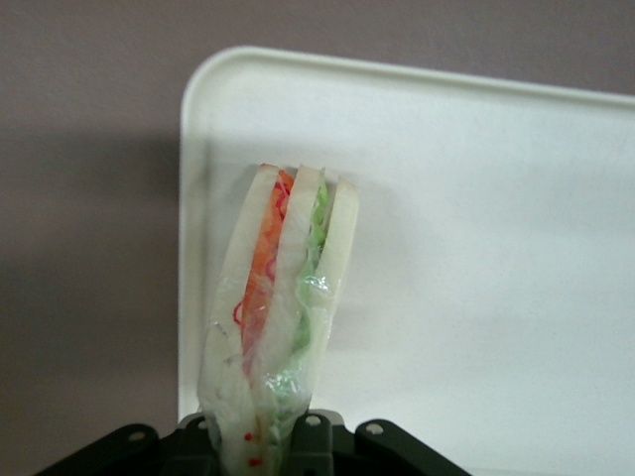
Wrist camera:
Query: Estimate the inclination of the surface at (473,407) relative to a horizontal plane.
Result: Approx. 0 degrees.
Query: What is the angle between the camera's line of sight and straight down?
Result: Approx. 14 degrees.
